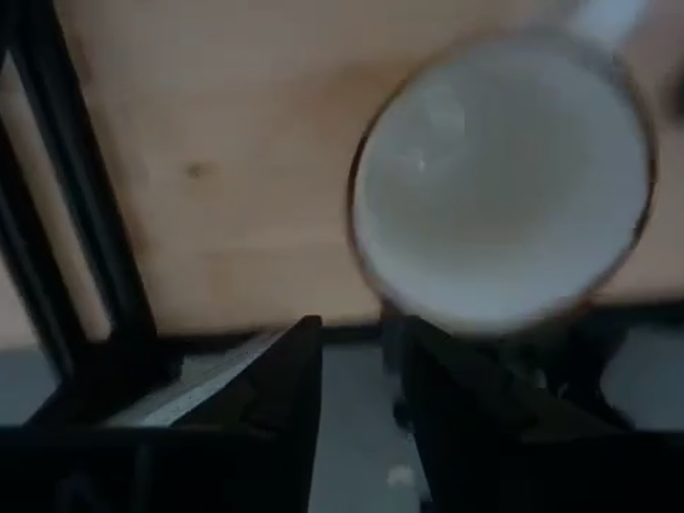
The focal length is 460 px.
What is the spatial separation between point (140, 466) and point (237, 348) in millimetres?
302

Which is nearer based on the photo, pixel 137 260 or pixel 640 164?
pixel 640 164

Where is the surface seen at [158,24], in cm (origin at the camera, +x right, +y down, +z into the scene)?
(-9.9, -12.6, 24.5)

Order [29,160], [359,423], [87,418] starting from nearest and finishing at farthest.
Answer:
[87,418] < [29,160] < [359,423]

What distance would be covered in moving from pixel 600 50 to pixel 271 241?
0.207 meters

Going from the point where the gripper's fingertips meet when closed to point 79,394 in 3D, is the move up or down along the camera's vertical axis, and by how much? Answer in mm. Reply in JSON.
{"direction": "down", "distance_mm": 58}

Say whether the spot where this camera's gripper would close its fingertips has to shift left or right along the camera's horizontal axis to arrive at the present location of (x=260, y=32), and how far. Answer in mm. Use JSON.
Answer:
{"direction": "left", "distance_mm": 48}

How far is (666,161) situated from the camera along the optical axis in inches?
10.15

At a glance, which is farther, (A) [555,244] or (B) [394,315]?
(B) [394,315]

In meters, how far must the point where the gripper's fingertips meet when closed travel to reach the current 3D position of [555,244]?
0.084

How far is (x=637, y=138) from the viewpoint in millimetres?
140

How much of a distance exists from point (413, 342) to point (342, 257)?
0.679ft

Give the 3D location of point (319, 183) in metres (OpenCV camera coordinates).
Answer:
(-0.014, -0.044, 0.276)

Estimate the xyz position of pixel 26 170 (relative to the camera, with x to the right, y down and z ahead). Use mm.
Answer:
(-198, -54, 278)

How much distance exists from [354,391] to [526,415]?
28.6 centimetres

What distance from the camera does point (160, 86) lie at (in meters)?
0.258

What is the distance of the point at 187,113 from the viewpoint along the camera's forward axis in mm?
264

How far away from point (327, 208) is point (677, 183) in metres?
0.196

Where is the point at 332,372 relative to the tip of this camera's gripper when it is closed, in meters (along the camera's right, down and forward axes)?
(-0.012, 0.063, 0.221)

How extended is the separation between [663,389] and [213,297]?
312 millimetres

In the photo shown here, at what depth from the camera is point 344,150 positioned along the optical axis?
26.7 centimetres

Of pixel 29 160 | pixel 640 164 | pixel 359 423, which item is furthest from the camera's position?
pixel 359 423

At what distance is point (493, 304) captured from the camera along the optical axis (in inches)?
6.50

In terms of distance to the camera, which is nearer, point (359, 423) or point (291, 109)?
point (291, 109)

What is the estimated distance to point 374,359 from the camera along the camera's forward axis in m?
0.324

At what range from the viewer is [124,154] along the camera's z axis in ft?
0.904

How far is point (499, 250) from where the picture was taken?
16.1 cm
